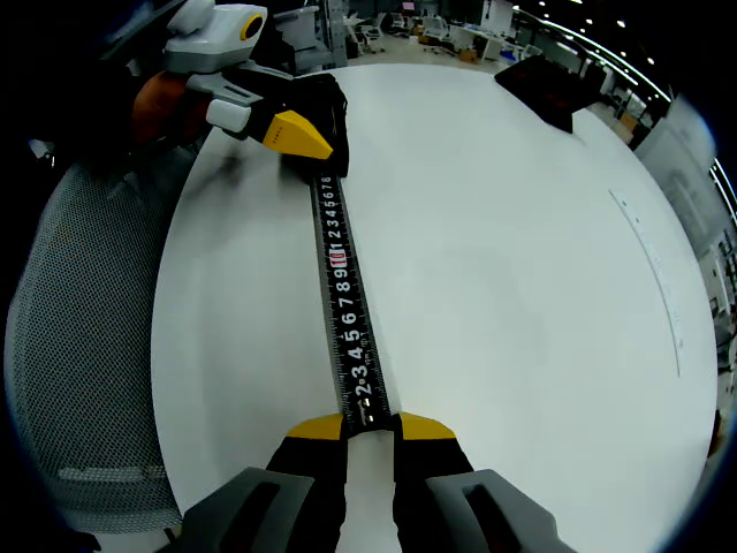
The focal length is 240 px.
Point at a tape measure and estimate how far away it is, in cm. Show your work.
Position in the image: (354, 356)
Opposite edges: (325, 307), (365, 298)
Size in the image = sqrt((365 - 325)^2 + (307 - 298)^2) = 41 px
Physical size ≈ 2.2 cm
Depth = focal length * physical size / size in the image = 240 * 2.2 / 41 = 12.9 cm
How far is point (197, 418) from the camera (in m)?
0.122
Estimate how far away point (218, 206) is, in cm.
18.6
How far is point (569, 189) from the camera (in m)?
0.183
